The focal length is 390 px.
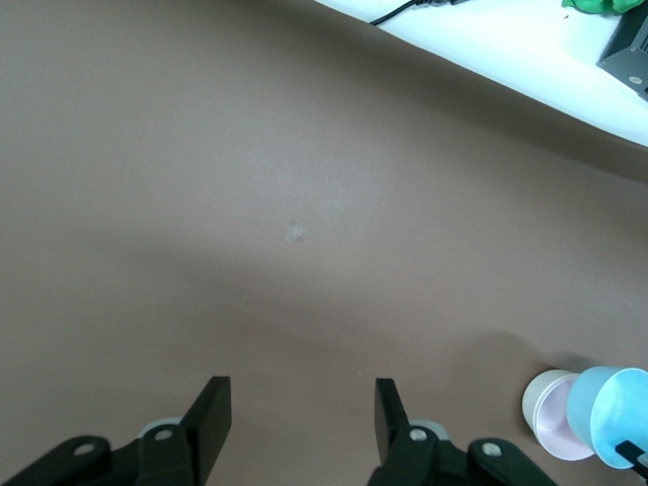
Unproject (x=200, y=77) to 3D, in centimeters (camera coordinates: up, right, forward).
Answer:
(21.1, -15.7, 48.5)

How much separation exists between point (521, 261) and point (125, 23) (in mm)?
601

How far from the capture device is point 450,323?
0.548 metres

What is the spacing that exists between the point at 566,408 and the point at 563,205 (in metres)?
0.273

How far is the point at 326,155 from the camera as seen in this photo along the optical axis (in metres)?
0.510

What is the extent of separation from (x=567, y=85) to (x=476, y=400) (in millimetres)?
462

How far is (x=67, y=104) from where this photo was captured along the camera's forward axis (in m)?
0.471

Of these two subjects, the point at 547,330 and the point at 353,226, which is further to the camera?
the point at 547,330

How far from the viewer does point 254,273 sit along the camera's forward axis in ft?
1.681

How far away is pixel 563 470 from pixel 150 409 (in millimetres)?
609

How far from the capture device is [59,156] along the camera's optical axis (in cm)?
47.5

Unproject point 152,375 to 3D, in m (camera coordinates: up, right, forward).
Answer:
(-0.167, -0.228, 0.508)

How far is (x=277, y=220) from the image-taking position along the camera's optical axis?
510 mm

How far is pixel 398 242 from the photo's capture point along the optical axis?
53.0 centimetres

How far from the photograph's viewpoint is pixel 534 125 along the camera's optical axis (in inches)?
21.11

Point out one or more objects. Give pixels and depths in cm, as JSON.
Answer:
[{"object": "white bowl", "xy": [538, 388], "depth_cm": 55.0}, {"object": "pink bowl", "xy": [556, 423], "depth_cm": 54.5}, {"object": "blue bowl", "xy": [610, 413], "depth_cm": 48.0}]

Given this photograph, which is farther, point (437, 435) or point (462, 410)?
point (462, 410)

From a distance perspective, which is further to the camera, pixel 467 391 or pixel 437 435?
pixel 467 391
